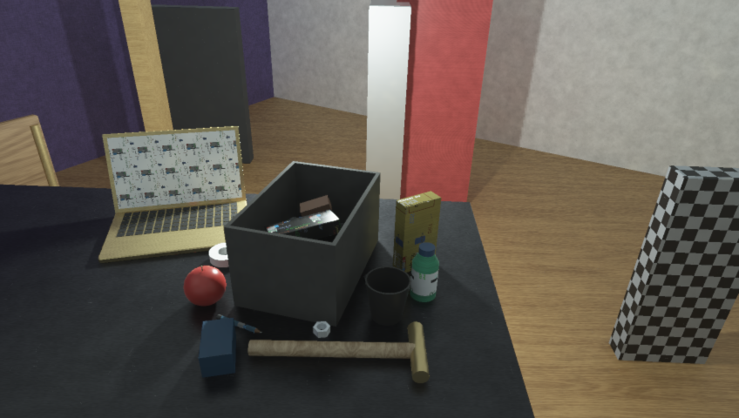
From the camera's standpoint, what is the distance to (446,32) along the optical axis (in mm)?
2449

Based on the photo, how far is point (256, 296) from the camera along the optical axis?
0.883m

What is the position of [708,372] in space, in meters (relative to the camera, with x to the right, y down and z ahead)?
(1.265, 0.610, 1.826)

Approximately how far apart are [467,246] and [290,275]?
446 millimetres

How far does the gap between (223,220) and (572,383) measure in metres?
1.378

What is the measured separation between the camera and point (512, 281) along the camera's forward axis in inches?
90.33

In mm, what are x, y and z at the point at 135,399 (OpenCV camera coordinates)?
(-345, 280, 720)

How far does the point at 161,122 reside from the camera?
2498 millimetres

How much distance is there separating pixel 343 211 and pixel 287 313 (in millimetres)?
298

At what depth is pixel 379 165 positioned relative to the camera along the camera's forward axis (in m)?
2.625

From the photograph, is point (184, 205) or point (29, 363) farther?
point (184, 205)

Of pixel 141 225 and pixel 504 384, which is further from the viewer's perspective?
pixel 141 225

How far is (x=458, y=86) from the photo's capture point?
2.575 metres

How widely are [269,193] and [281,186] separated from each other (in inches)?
2.11

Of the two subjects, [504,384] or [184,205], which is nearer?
[504,384]

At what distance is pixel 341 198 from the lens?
1087mm

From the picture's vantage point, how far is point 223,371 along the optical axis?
0.760 metres

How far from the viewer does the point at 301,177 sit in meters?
1.088

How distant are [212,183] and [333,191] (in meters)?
0.345

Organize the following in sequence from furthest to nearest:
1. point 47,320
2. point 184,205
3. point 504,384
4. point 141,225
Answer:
point 184,205, point 141,225, point 47,320, point 504,384

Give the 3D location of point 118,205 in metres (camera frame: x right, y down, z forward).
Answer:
(-0.607, -0.009, 1.180)

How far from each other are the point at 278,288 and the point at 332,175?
1.005 ft

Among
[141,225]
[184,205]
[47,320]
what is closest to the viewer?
[47,320]
